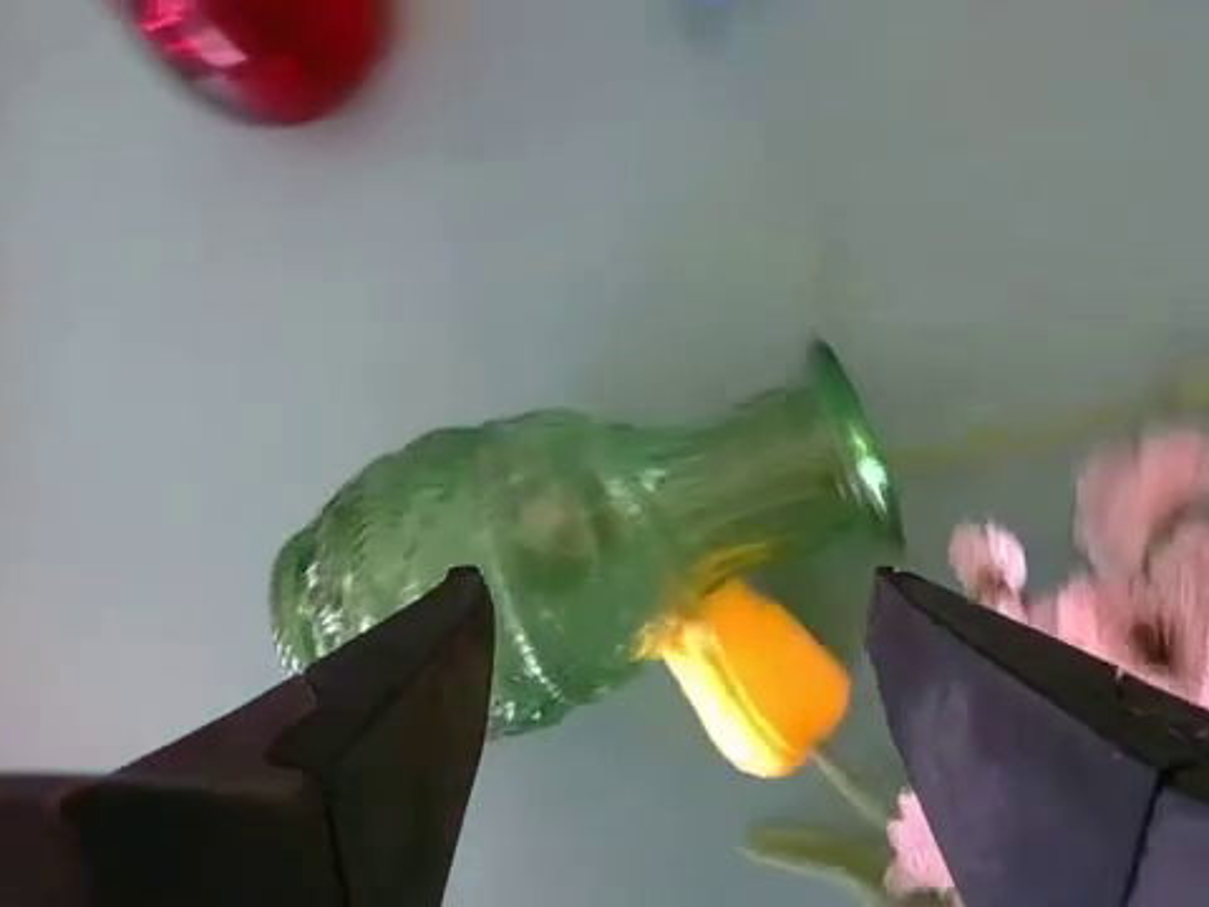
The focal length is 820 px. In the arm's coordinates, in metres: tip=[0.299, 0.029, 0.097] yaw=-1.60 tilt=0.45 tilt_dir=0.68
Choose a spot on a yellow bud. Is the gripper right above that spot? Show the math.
Yellow bud: pixel (751, 678)
Spot straight below the gripper: (752, 549)
Offset right in the image ~ -0.002 m
Offset up in the image ~ -0.029 m
Image right, in the arm's axes = (cos(yaw), sin(yaw)) = (cos(-1.60), sin(-1.60)) = (-0.029, -1.000)
Image up, in the arm's axes = (-sin(yaw), cos(yaw)) = (1.000, -0.029)
Move = offset right * image right + offset up * image up = -0.002 * (-0.029, -1.000) + (-0.029) * (1.000, -0.029) = (-0.029, 0.003) m
Goal = tip + move = (0.299, 0.029) + (-0.029, 0.003) = (0.270, 0.032) m
Distance to move = sqrt((-0.029)**2 + 0.003**2) = 0.029 m
Lined up (within 0.02 m)? 0.029 >= 0.02, so no
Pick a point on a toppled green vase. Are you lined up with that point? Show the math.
Toppled green vase: pixel (583, 550)
Spot straight below the gripper: (752, 549)
Offset right in the image ~ -0.031 m
Offset up in the image ~ 0.001 m
Image right, in the arm's axes = (cos(yaw), sin(yaw)) = (cos(-1.60), sin(-1.60)) = (-0.029, -1.000)
Image up, in the arm's axes = (-sin(yaw), cos(yaw)) = (1.000, -0.029)
Move = offset right * image right + offset up * image up = -0.031 * (-0.029, -1.000) + 0.001 * (1.000, -0.029) = (0.002, 0.031) m
Goal = tip + move = (0.299, 0.029) + (0.002, 0.031) = (0.301, 0.060) m
Distance to move = sqrt(0.002**2 + 0.031**2) = 0.031 m
Lined up (within 0.02 m)? 0.031 >= 0.02, so no
